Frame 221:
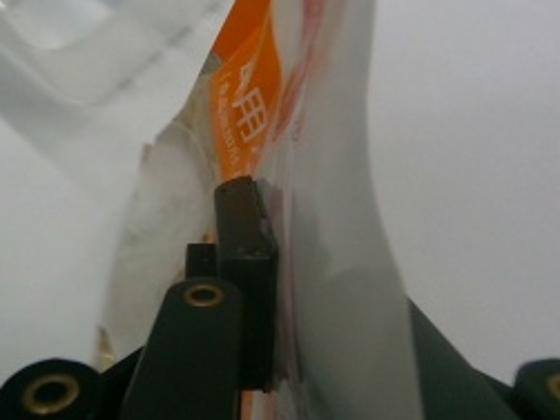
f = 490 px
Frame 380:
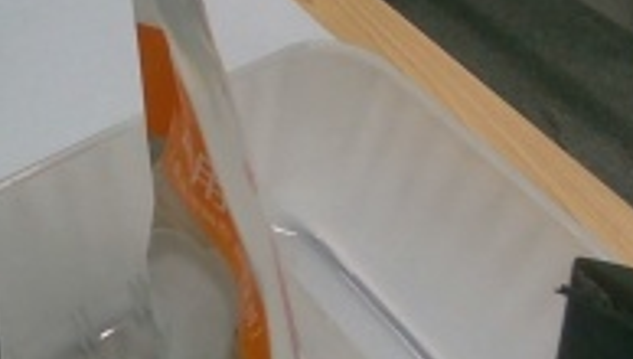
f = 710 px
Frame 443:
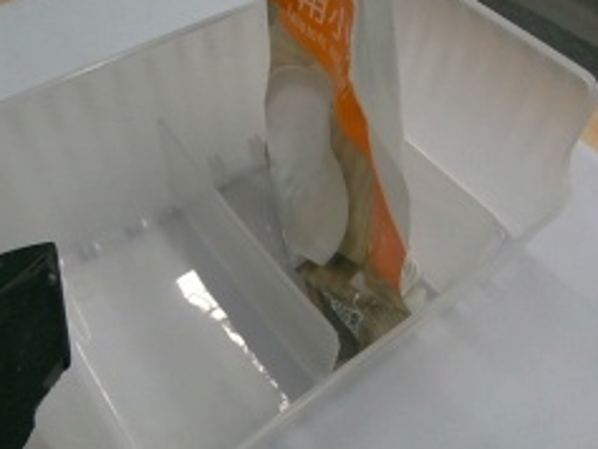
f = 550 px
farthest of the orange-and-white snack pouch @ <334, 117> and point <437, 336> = Point <437, 336>
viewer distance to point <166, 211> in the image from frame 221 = 22.8 cm
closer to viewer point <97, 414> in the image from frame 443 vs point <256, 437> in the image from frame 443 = Point <256, 437> in the image from frame 443
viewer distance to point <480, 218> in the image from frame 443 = 28.9 cm
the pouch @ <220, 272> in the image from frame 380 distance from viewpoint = 17.8 cm
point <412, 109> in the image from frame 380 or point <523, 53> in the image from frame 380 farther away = Point <523, 53> in the image from frame 380
